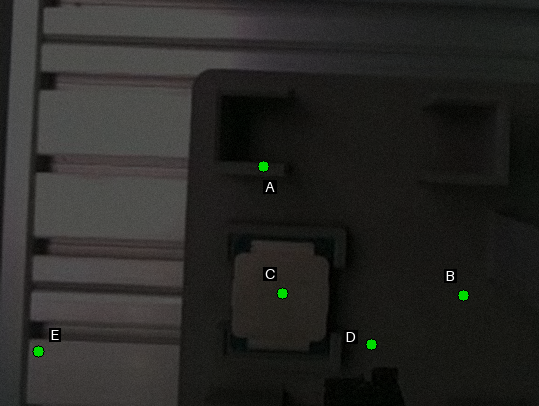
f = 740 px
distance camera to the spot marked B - 35 cm
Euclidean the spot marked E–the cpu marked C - 12 cm
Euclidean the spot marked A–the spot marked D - 10 cm
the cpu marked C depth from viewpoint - 34 cm
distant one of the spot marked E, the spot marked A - The spot marked E
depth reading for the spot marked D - 35 cm
